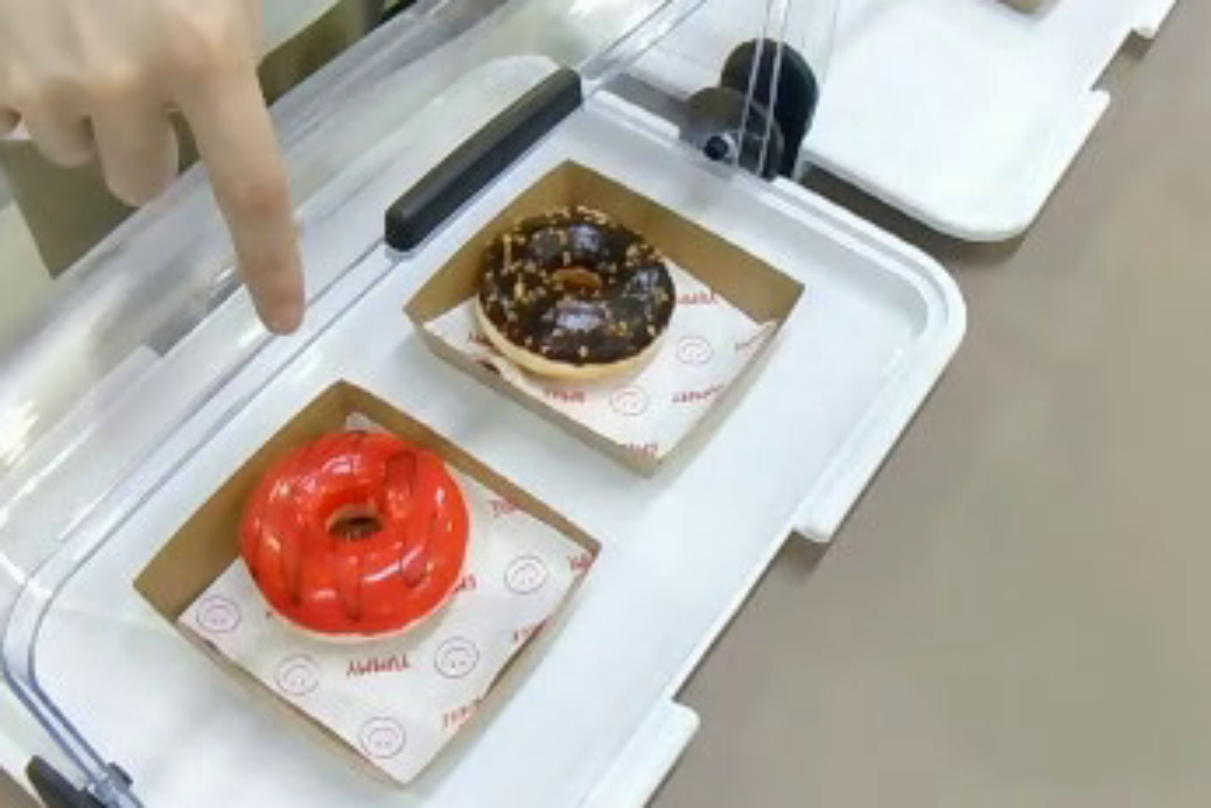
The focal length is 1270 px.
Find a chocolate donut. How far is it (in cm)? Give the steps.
Pixel: (575, 295)
Endpoints: (477, 290), (673, 290)
Apparent size = 673 - 477 = 196 px
True size ≈ 9.2 cm
Depth = focal length × true size / apparent size = 1270 × 9.2 / 196 = 59.6 cm
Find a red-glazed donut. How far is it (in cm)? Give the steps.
Pixel: (355, 522)
Endpoints: (243, 533), (467, 533)
Apparent size = 467 - 243 = 224 px
True size ≈ 9.0 cm
Depth = focal length × true size / apparent size = 1270 × 9.0 / 224 = 51.0 cm
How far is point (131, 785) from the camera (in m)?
0.419
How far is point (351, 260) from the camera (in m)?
0.372
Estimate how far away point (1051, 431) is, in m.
0.615
